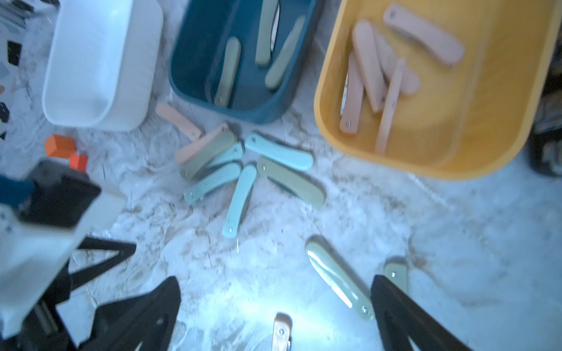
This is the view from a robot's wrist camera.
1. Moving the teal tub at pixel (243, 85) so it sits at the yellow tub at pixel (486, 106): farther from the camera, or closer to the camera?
Closer.
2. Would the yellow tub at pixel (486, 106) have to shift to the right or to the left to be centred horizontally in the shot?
Left.
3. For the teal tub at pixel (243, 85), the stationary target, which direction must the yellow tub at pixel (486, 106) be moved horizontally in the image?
Left.
